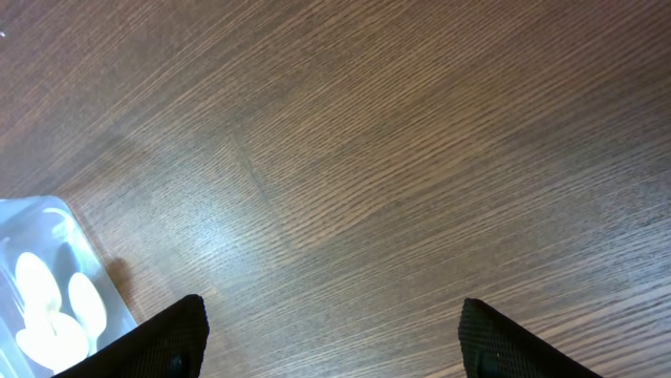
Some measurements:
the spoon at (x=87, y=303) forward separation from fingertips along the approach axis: 14 cm
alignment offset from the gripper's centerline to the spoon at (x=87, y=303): left: 20 cm, down: 13 cm
